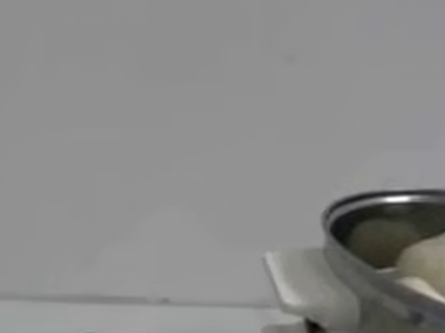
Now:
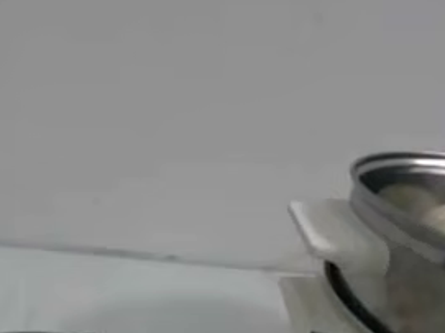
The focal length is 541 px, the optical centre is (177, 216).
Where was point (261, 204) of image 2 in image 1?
[249, 241]
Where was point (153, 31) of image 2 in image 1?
[129, 83]
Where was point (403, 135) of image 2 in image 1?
[383, 165]
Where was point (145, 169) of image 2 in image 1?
[131, 216]
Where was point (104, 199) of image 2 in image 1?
[92, 247]
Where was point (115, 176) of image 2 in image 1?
[102, 224]
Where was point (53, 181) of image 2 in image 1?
[41, 233]
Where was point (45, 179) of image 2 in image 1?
[32, 232]
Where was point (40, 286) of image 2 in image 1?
out of view
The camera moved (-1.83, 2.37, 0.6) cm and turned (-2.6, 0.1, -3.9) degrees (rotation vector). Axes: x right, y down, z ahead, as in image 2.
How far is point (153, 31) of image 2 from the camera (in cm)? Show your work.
Match in image 1: (129, 83)
Lens distortion: small
Without the rotation = (129, 83) rotated by (2.6, -0.1, 3.9) degrees = (138, 54)
Disparity in y = 54 - 31 = 23 px
Pixels from centre = 54 - 216 = -162 px
Depth = (focal length * move down - pixels from centre * move ahead) / disparity = (541 * 2.37 - (-162) * 0.6) / 23 = (1282.17 - (-97.2)) / 23 = 1379.37 / 23 = 60.0 cm
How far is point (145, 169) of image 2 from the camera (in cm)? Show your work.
Match in image 1: (131, 216)
Lens distortion: small
Without the rotation = (131, 216) rotated by (2.6, -0.1, 3.9) degrees = (131, 188)
Disparity in y = 188 - 169 = 19 px
Pixels from centre = 188 - 216 = -28 px
Depth = (focal length * move down - pixels from centre * move ahead) / disparity = (541 * 2.37 - (-28) * 0.6) / 19 = (1282.17 - (-16.8)) / 19 = 1298.97 / 19 = 68.4 cm
